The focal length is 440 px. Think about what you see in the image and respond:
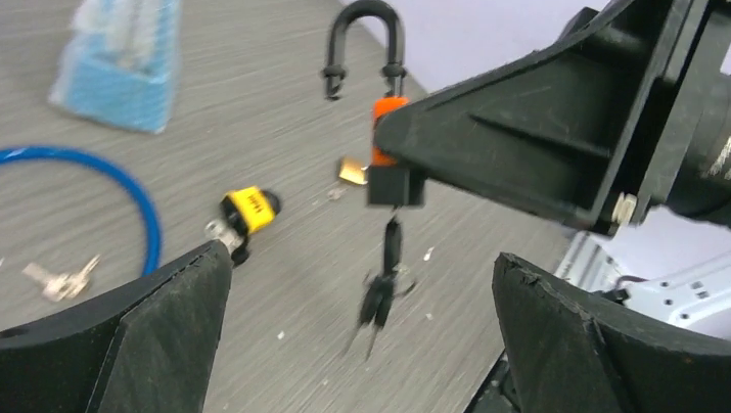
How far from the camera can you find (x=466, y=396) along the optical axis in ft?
1.629

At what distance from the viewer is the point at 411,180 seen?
168 mm

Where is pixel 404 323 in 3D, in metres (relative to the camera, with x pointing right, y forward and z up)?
(0.045, 0.511, -0.135)

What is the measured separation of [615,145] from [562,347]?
8.1cm

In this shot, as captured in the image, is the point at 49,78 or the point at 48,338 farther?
the point at 49,78

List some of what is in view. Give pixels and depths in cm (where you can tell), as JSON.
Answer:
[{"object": "yellow padlock", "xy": [249, 210], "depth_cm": 46.7}, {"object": "brass padlock", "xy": [352, 172], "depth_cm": 59.3}, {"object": "dangling keys", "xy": [377, 301]}]

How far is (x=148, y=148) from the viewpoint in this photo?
0.483 m

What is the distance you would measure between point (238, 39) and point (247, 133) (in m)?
0.186

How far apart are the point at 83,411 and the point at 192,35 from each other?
63.6cm

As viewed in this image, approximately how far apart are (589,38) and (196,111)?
49.0 centimetres

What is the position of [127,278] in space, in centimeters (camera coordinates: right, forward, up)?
(-21.5, 40.1, -6.5)

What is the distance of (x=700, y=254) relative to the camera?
2.278ft

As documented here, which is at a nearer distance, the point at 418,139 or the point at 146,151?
the point at 418,139

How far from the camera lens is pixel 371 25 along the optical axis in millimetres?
863

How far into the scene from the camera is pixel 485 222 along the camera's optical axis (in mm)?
685

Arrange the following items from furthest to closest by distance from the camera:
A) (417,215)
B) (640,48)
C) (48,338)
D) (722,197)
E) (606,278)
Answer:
(606,278) → (417,215) → (722,197) → (640,48) → (48,338)

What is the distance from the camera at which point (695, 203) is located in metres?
0.172

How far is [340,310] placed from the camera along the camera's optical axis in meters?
0.484
